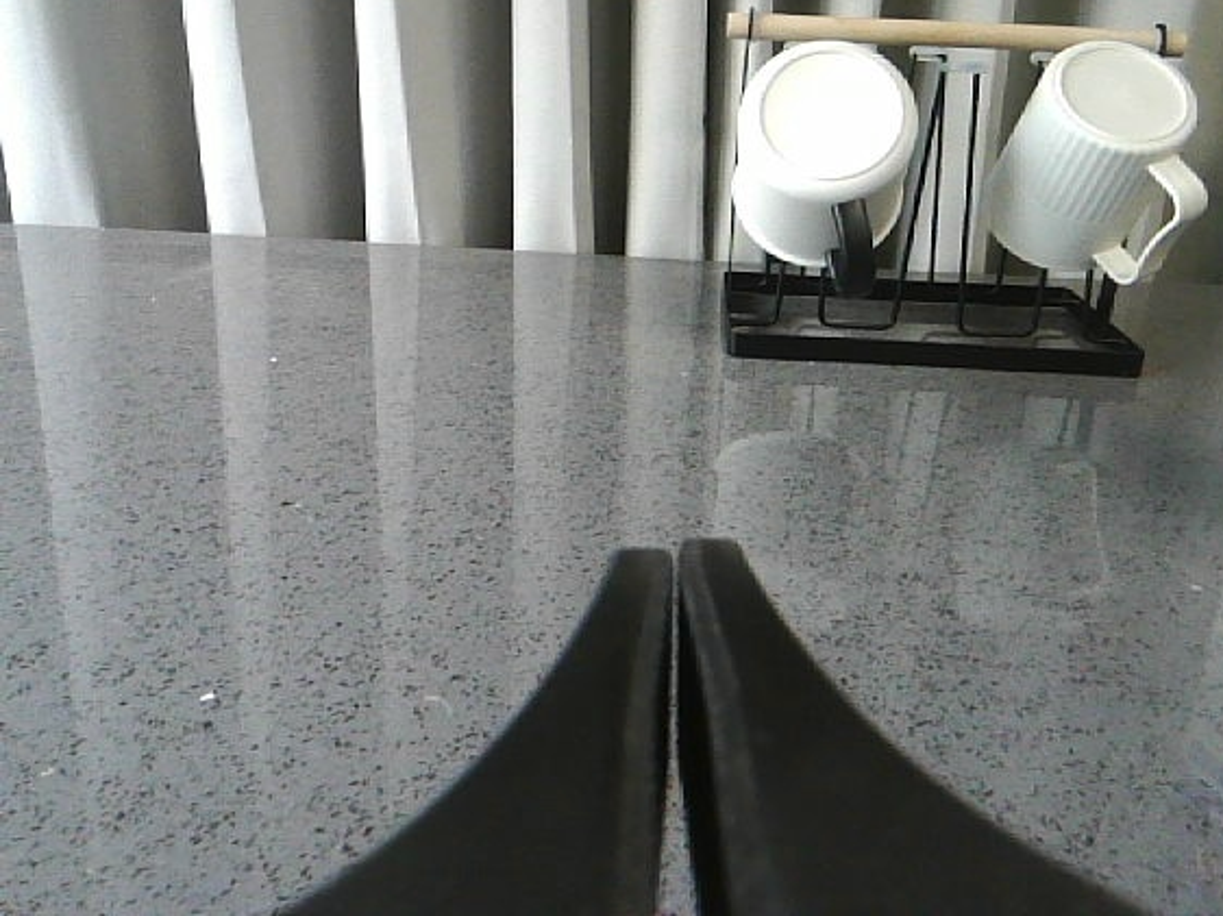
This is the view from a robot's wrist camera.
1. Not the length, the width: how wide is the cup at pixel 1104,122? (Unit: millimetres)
It's about 98 mm across.
